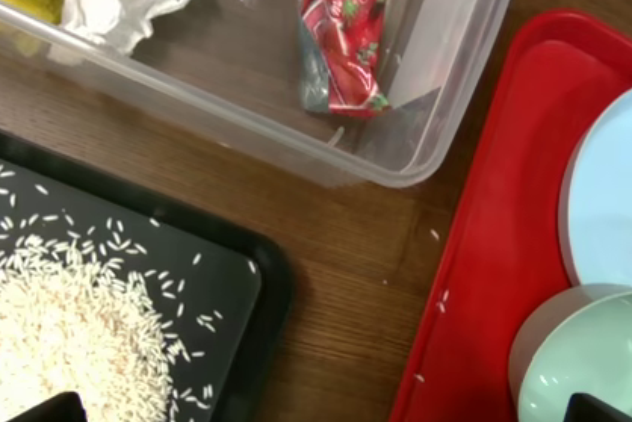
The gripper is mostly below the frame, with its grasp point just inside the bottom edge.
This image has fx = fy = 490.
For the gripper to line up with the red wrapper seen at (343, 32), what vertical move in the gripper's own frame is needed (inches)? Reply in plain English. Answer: Jog 2.4 in up.
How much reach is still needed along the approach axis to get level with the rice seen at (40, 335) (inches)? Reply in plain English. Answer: 4.7 in forward.
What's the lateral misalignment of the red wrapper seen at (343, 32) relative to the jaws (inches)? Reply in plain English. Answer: Approximately 0.3 in right.
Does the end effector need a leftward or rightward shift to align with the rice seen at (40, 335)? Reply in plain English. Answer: Should be left.
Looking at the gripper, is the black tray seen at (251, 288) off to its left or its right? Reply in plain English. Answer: Left, no doubt.
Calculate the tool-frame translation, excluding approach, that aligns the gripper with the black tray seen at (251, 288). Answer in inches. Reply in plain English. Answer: It's 1.6 in left and 2.5 in down.
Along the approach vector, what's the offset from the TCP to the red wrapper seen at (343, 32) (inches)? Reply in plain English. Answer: Around 7.7 in to go.
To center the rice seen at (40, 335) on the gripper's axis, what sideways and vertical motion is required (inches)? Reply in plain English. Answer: Move the gripper 5.4 in left and 2.7 in down.
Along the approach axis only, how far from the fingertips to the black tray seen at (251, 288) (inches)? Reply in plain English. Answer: Roughly 6.1 in.
